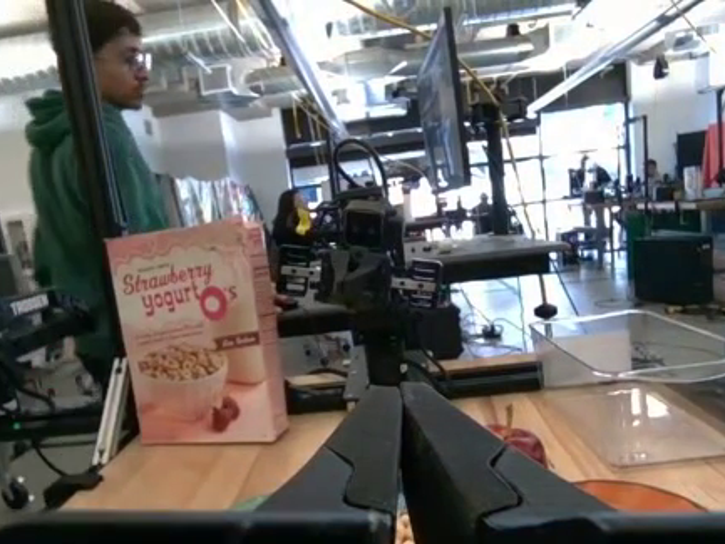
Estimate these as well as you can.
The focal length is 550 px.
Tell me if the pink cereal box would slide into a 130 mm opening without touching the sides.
No
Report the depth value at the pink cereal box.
The depth at the pink cereal box is 668 mm.
